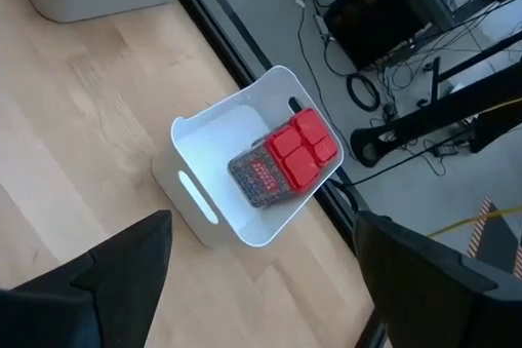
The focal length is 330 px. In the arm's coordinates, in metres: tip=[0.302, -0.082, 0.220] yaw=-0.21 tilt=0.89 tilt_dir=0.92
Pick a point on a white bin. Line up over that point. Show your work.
White bin: pixel (212, 136)
Going straight down, the gripper lands at: (122, 278)
Error right in the picture ≈ 0.084 m
Error up in the picture ≈ 0.168 m
Picture right, in the arm's axes = (cos(yaw), sin(yaw)) = (cos(-0.21), sin(-0.21)) = (0.978, -0.208)
Picture up, in the arm's axes = (-sin(yaw), cos(yaw)) = (0.208, 0.978)
Move = error right · picture right + error up · picture up = 0.084 · (0.978, -0.208) + 0.168 · (0.208, 0.978) = (0.117, 0.147) m
New position = tip + move = (0.302, -0.082) + (0.117, 0.147) = (0.419, 0.065) m
Distance to move = √(0.117² + 0.147²) = 0.188 m
Lined up before moving (within 0.02 m)? 0.188 ≥ 0.02, so no
